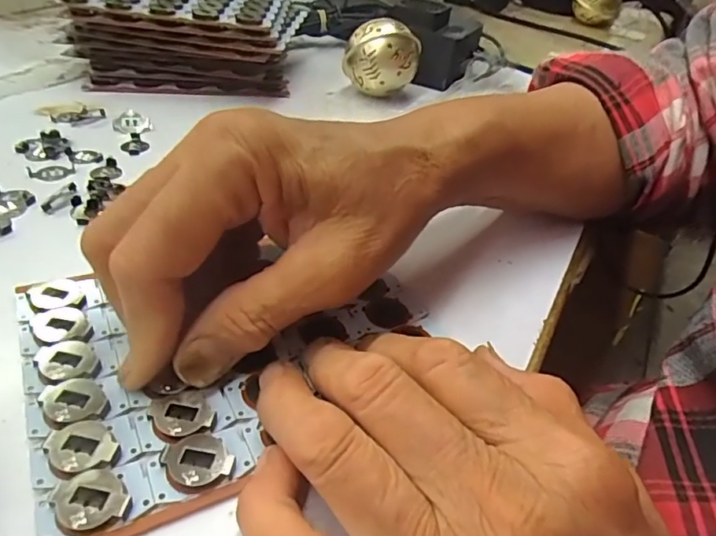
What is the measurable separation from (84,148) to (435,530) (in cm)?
28.8

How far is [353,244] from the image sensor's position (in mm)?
170

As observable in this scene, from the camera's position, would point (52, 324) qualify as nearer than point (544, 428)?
No

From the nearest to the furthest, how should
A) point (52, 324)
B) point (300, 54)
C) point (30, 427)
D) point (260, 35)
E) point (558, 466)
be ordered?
point (558, 466)
point (30, 427)
point (52, 324)
point (260, 35)
point (300, 54)

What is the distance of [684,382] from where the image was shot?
242 mm

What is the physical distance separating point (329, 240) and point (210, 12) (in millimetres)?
275

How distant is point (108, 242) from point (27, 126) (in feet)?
0.708

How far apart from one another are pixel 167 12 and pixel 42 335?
0.860 ft

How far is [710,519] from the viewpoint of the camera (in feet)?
0.639

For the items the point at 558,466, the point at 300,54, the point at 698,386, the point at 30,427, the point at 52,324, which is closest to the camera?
the point at 558,466

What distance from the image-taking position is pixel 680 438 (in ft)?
0.732

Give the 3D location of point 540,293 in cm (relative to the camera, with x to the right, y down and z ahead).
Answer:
(8.6, 1.2, 25.6)

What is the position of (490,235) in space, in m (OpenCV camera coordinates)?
(0.070, -0.017, 0.286)

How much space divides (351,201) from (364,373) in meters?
0.055

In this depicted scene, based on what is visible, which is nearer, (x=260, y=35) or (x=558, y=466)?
(x=558, y=466)

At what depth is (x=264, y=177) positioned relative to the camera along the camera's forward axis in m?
0.161

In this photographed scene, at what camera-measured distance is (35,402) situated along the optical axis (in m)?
0.171

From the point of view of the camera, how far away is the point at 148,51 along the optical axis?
37.7 cm

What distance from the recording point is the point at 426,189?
191mm

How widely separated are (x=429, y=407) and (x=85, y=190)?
0.218m

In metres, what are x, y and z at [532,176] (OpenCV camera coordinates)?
(0.077, -0.040, 0.240)

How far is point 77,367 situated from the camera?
180 mm

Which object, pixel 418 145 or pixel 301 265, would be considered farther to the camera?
pixel 418 145
